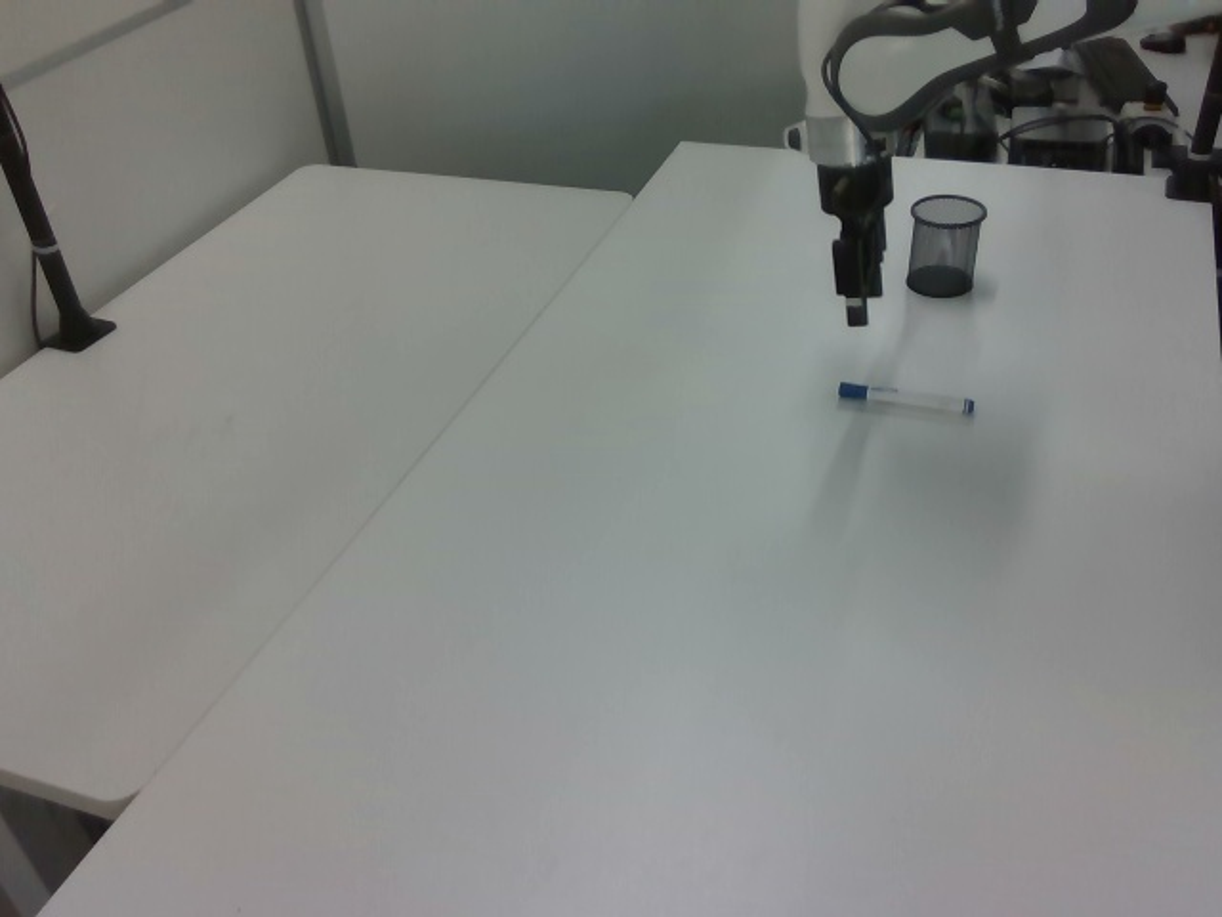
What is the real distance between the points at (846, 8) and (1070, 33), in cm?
23.2
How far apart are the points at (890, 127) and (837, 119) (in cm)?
11.1
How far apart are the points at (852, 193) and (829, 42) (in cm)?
14.9
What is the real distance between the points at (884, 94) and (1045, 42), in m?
0.133
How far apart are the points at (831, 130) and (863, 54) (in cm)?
14.6
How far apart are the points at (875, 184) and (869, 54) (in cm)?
19.2
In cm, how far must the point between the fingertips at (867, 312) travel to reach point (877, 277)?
4.4
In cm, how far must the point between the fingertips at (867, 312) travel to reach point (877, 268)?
5.2
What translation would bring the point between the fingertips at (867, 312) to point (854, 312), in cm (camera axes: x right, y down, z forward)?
-2.4, 0.6, -4.7
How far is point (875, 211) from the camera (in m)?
1.180
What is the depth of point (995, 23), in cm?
94.2
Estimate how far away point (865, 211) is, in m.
1.179
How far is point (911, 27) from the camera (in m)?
0.978
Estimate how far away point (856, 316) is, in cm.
122.3
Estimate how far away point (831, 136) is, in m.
1.146
